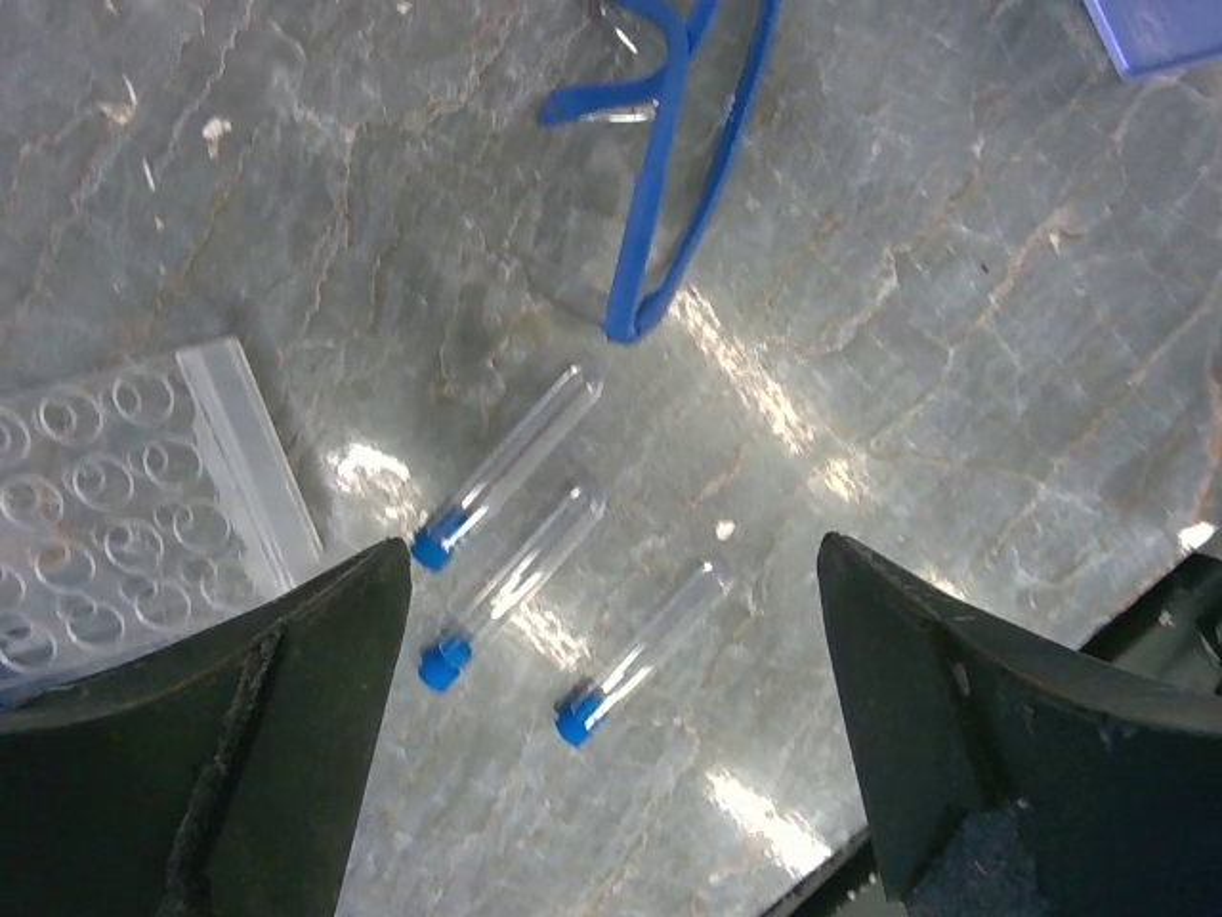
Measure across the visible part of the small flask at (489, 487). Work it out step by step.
Physical size ≈ 8.3 cm
Edges: (420, 563), (591, 375)
Apparent size = sqrt((591 - 420)^2 + (563 - 375)^2) = 254 px
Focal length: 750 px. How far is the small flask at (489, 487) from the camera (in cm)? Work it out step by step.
Depth = focal length * physical size / apparent size = 750 * 8.3 / 254 = 24.5 cm
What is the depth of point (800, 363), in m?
0.26
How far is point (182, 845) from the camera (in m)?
0.07
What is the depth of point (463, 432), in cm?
24.6
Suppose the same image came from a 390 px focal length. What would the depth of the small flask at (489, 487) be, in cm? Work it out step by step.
Depth = focal length * physical size / apparent size = 390 * 8.3 / 254 = 12.7 cm
